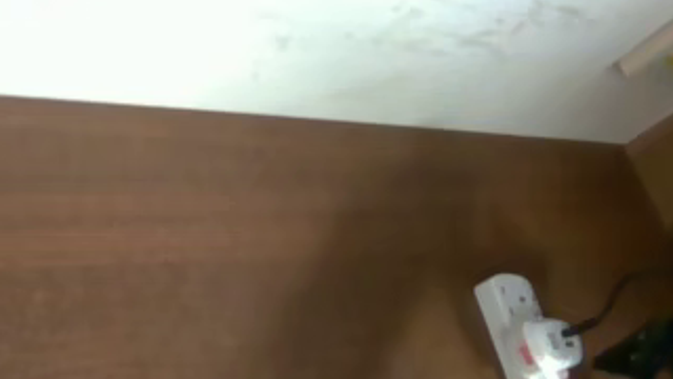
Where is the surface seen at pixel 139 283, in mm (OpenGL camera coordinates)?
(-149, -70, -500)

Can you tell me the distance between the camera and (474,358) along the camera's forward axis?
0.660 meters

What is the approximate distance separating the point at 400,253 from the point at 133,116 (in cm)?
28.4

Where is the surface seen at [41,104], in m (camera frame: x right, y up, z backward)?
(-0.237, 0.069, -0.532)

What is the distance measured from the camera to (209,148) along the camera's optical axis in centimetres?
60.9

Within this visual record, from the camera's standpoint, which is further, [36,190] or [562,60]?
[562,60]

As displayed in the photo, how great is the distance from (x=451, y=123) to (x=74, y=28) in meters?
0.459

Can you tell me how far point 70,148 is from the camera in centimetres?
52.7

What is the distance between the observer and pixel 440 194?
29.88 inches

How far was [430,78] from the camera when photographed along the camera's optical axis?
714 mm

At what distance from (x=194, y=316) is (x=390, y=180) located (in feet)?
0.944

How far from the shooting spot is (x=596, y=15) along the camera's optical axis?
2.332 feet

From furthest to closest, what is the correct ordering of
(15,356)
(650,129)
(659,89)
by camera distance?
1. (650,129)
2. (659,89)
3. (15,356)

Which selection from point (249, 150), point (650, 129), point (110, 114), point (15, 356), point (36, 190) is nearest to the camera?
point (15, 356)

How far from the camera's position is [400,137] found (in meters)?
0.769

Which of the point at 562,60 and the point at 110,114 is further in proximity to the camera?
the point at 562,60

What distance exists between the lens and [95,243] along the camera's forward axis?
496 millimetres

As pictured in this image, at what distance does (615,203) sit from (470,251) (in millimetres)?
315

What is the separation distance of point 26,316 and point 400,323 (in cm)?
33.3

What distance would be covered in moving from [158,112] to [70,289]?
194mm

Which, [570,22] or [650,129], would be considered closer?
[570,22]

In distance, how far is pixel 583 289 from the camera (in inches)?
32.09

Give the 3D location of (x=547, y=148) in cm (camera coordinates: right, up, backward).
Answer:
(26.7, 4.9, -92.9)
